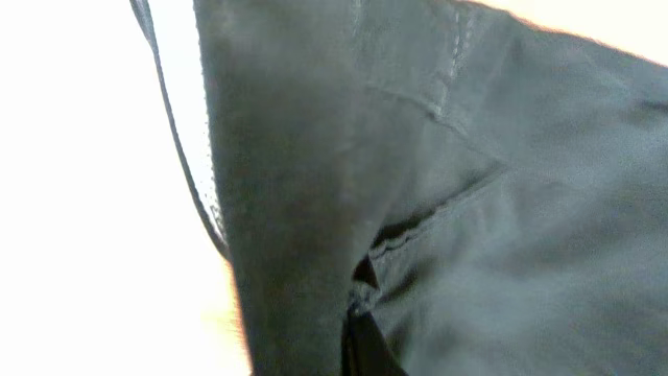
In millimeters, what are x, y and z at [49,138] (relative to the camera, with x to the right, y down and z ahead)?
(-96, -17, 113)

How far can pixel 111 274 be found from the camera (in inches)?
5.07

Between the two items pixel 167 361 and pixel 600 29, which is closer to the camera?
pixel 167 361

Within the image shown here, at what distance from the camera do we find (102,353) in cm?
13.4

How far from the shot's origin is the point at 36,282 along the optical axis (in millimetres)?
120

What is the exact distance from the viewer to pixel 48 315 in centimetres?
12.4

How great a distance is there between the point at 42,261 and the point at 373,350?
125mm

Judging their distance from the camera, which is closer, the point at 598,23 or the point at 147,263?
the point at 147,263

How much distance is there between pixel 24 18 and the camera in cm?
10.4

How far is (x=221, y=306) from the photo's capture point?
0.148 metres

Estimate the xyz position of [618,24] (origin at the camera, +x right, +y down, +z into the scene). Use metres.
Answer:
(0.173, -0.100, 0.205)

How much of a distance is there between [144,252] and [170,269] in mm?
12

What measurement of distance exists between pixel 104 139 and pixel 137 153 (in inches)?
0.42

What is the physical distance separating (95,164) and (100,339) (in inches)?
2.76

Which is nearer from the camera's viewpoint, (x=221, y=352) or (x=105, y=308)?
(x=105, y=308)

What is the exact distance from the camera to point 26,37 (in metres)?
0.105

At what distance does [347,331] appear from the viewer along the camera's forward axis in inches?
2.76
